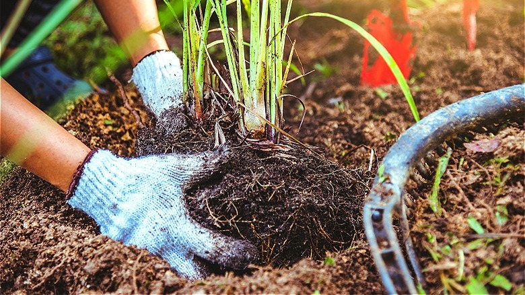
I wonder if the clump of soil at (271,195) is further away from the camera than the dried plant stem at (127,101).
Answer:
nope
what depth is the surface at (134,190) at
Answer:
about 60.9 centimetres
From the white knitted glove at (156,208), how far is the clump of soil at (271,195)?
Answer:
about 11.4 centimetres
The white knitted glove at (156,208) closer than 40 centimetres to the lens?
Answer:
nope
